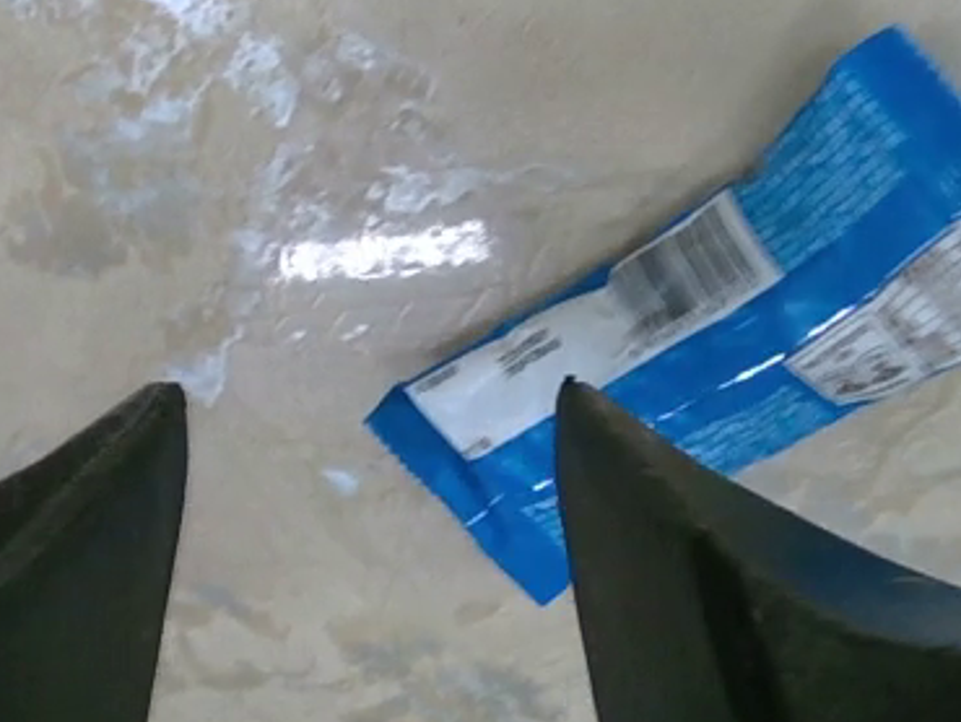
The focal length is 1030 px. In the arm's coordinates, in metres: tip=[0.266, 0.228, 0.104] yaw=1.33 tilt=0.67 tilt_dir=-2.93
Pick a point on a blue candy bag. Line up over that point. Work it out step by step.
Blue candy bag: pixel (886, 248)
Spot straight below the gripper: (504, 257)
Gap right in the picture ≈ 0.075 m
Gap up in the picture ≈ 0.014 m
Picture right, in the arm's axes = (cos(yaw), sin(yaw)) = (cos(1.33), sin(1.33)) = (0.238, 0.971)
Picture up, in the arm's axes = (-sin(yaw), cos(yaw)) = (-0.971, 0.238)
Move = gap right × picture right + gap up × picture up = 0.075 × (0.238, 0.971) + 0.014 × (-0.971, 0.238) = (0.004, 0.076) m
New position = tip + move = (0.266, 0.228) + (0.004, 0.076) = (0.270, 0.304) m
Distance to move = √(0.004² + 0.076²) = 0.076 m
Lined up to begin with (within 0.02 m)? 0.076 ≥ 0.02, so no
